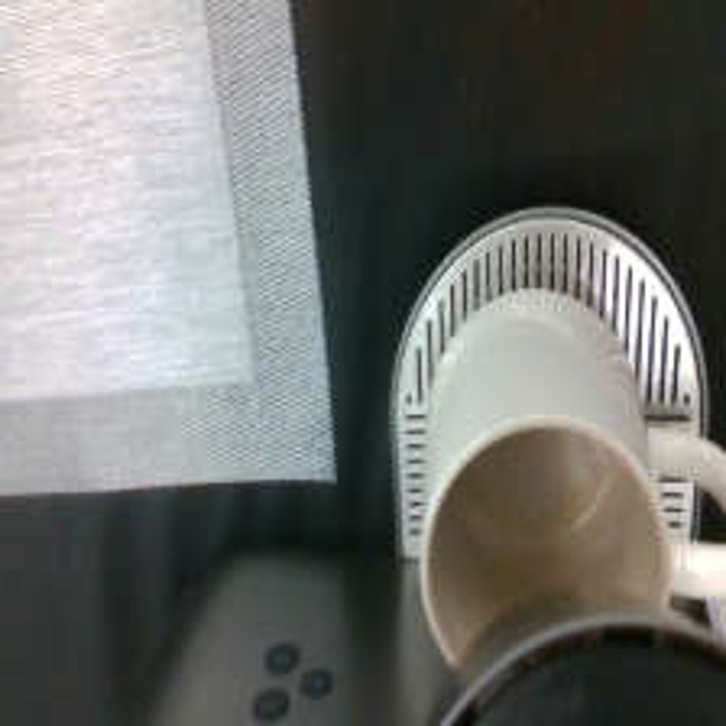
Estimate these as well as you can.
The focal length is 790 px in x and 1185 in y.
How far is pixel (607, 72) from me, looking through this camera? [centimetres]
=> roughly 35.9 centimetres
Relative to the camera, is pixel (251, 264) nearer than pixel (121, 640)? (Y/N)
=> Y
Let me know the depth of pixel (494, 260). [centimetres]
=> roughly 36.7 centimetres
Which sits closer to the camera, pixel (137, 607) or pixel (439, 196), in this frame?
=> pixel (439, 196)
Measure the straight-line distance from pixel (607, 72) to pixel (452, 610). [centimetres]
=> roughly 17.4 centimetres
Now find how far pixel (439, 196) is from pixel (137, 607). [centimetres]
=> roughly 25.0 centimetres
does pixel (452, 610) sit further than 40 centimetres away from the lens
(Y/N)
=> N
